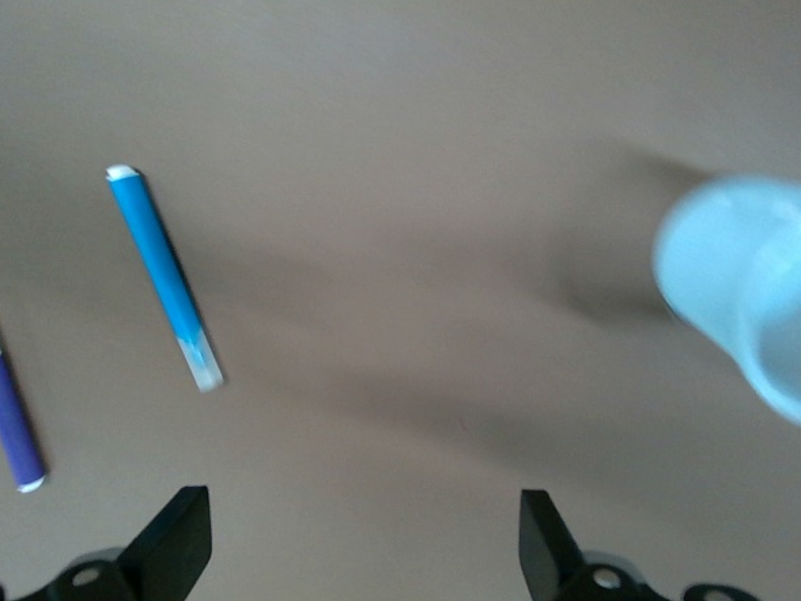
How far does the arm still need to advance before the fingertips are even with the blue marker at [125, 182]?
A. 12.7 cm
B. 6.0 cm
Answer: A
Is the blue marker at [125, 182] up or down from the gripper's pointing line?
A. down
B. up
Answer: B
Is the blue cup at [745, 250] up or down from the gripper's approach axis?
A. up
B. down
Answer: A
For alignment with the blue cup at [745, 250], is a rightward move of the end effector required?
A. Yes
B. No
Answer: A
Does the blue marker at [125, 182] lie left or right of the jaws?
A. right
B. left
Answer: B
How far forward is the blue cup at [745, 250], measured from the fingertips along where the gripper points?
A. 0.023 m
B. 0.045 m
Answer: B
